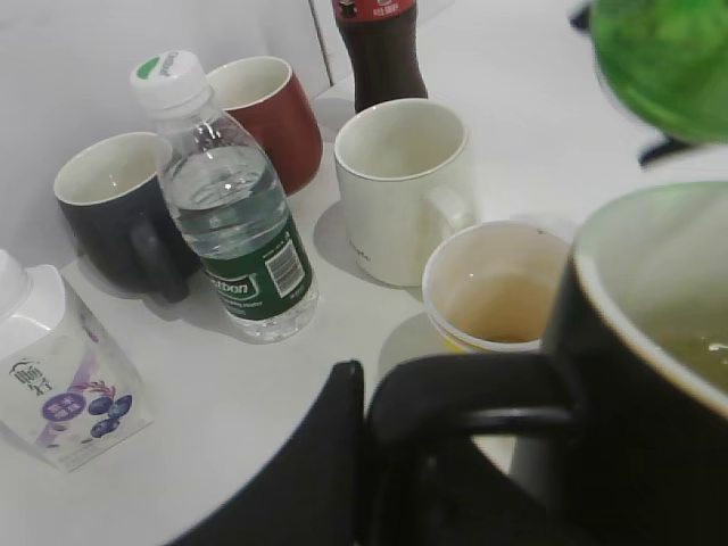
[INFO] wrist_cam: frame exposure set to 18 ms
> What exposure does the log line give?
18 ms
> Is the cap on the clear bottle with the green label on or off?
The cap is on.
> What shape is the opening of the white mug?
The opening of the white mug is round.
> Along the optical axis, what's the offset from point column 447, row 494 to the little white carton at column 63, row 370 in centimeters? Reply in plain English.
The depth gap between point column 447, row 494 and the farther little white carton at column 63, row 370 is 20.0 cm.
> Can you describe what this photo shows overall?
Several mugs and drink containers stand on a pale surface, including a clear bottle with a green label, a bottle of dark drink and a white container with purple berries printed on it. A large dark shape and a blurry green object are close to the camera and partly out of frame.
